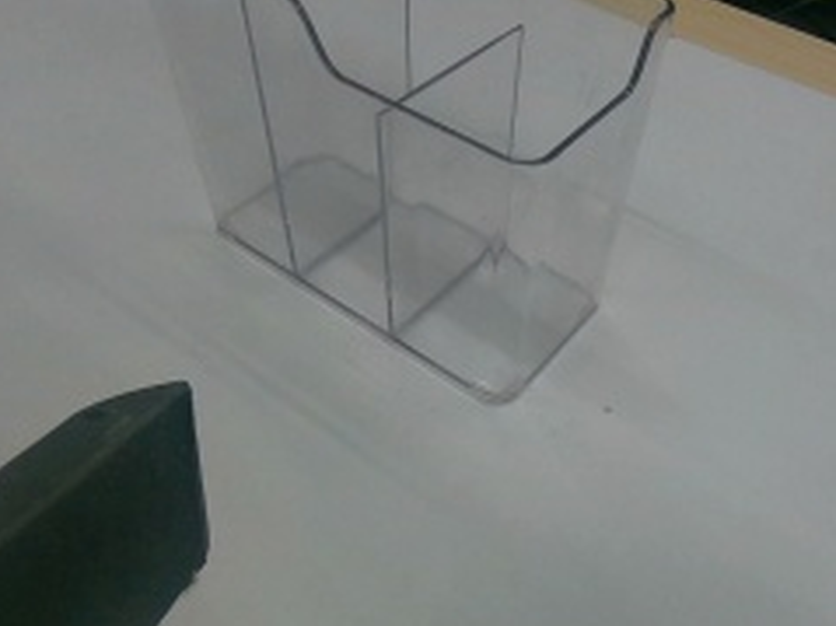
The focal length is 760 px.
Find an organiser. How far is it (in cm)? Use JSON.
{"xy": [477, 197], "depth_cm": 17.0}
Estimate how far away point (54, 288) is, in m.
0.242
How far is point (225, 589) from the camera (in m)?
0.184
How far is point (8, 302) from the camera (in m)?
0.237
